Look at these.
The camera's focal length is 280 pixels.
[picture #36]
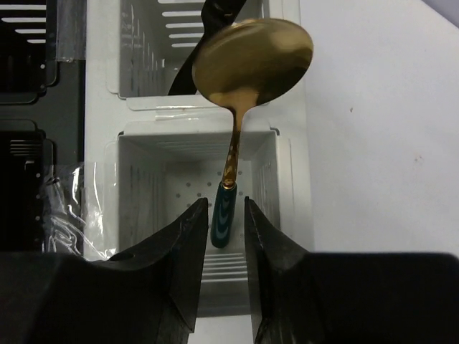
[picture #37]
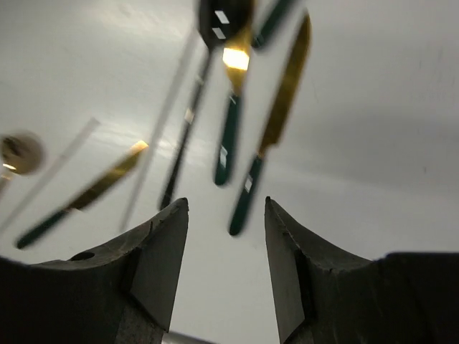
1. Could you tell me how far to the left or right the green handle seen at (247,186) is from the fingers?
16 millimetres to the right
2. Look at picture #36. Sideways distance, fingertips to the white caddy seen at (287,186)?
29 millimetres to the right
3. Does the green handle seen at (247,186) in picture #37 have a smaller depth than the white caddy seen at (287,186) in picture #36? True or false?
False
